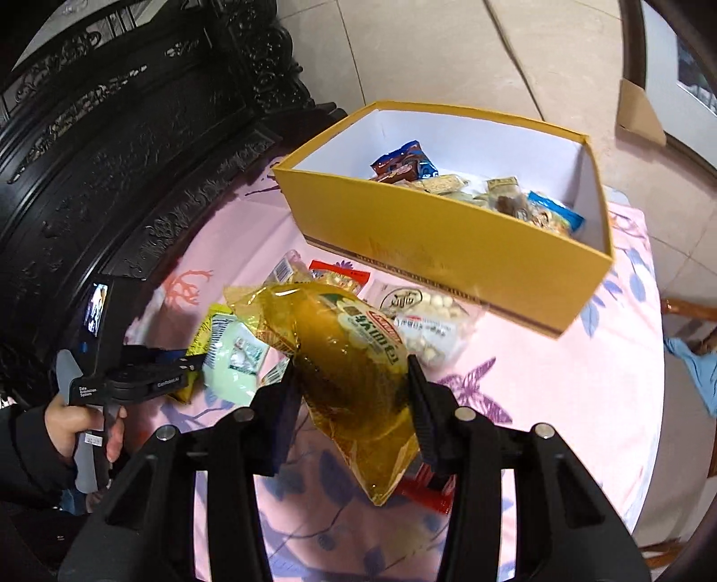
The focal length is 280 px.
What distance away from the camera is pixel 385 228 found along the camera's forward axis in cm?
23.4

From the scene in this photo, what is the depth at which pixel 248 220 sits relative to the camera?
0.438 metres

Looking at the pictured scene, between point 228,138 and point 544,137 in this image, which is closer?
point 544,137

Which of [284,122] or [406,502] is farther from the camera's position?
[284,122]

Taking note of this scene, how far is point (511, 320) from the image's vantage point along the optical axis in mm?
235

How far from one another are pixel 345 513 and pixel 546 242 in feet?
0.829

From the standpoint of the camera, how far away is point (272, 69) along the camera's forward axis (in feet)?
1.197

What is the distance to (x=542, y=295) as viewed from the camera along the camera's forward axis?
0.617ft

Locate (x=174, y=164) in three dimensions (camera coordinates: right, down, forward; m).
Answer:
(-0.308, -0.220, 0.358)

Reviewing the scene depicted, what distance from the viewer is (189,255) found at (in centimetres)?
39.5

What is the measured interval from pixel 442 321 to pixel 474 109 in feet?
0.930

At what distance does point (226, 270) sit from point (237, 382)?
0.621 feet

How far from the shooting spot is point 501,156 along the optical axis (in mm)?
313

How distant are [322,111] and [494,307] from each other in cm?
42.6

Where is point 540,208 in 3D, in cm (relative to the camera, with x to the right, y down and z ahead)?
(19.6, -8.9, 23.4)

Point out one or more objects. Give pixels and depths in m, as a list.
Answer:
- amber packet (350,354): 0.100 m

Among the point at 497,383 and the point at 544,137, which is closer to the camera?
the point at 497,383

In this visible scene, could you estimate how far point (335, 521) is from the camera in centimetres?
16.8
